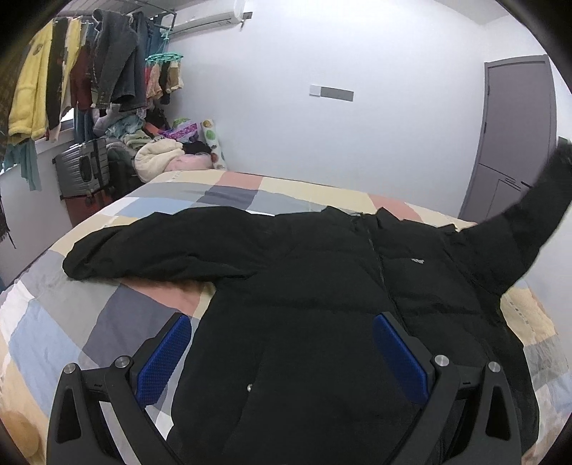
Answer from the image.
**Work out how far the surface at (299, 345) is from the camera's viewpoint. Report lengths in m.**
Approx. 0.248 m

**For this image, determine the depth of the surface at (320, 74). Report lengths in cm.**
Approx. 127.3 cm

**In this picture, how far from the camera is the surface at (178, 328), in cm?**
Approx. 9.5 cm

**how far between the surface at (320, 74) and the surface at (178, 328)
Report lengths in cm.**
Approx. 185.1 cm

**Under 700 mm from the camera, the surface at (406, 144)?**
No

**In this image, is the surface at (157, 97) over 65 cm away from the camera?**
Yes

